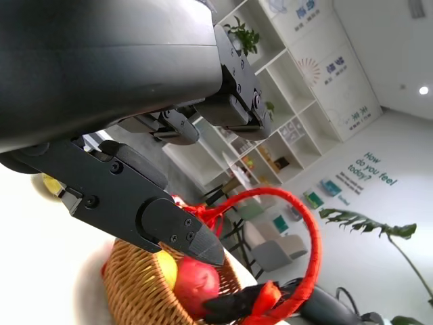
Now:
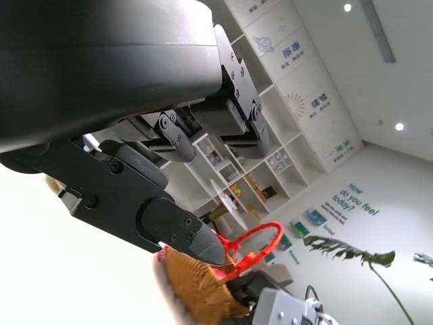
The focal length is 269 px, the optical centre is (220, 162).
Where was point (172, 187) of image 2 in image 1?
[182, 160]
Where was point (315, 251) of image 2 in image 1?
[332, 224]
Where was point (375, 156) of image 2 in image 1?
[394, 122]
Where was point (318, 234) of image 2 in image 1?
[335, 206]
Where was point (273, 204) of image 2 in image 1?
[286, 174]
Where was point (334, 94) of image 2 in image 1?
[352, 57]
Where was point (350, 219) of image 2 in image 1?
[366, 189]
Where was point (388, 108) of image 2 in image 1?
[411, 70]
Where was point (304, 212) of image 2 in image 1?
[318, 182]
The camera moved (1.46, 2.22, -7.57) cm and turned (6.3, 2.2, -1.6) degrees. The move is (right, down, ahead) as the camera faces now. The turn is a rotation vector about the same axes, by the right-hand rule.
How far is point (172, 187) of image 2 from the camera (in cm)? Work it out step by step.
Match in image 1: (182, 160)
Lens distortion: small
With the camera's turn undone = (182, 160) rotated by (-6.3, -2.2, 1.6) degrees = (171, 189)
Parallax in y = 189 - 187 = 2 px, too small to triangulate
Depth by eye: about 402.3 cm
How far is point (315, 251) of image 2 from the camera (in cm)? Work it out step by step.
Match in image 1: (332, 224)
Lens distortion: small
With the camera's turn undone = (332, 224) rotated by (-6.3, -2.2, 1.6) degrees = (321, 258)
Parallax in y = 258 - 251 = 7 px, too small to triangulate
Depth by eye: about 316.2 cm
